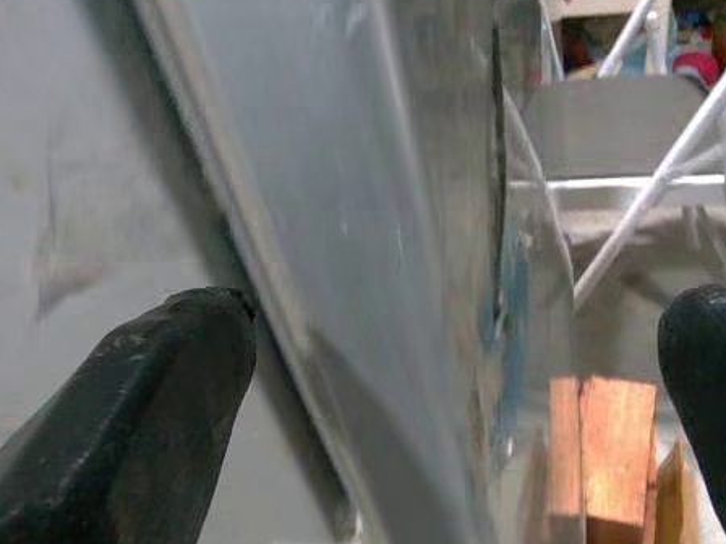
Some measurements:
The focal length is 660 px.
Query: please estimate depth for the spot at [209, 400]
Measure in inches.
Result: 3.6 inches
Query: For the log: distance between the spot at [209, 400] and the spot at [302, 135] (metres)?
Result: 0.039 metres
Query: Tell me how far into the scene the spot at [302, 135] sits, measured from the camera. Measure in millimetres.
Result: 95 millimetres
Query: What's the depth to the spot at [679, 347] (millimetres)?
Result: 94 millimetres
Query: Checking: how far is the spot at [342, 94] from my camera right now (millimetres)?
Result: 93 millimetres
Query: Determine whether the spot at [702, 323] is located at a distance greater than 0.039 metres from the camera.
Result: Yes
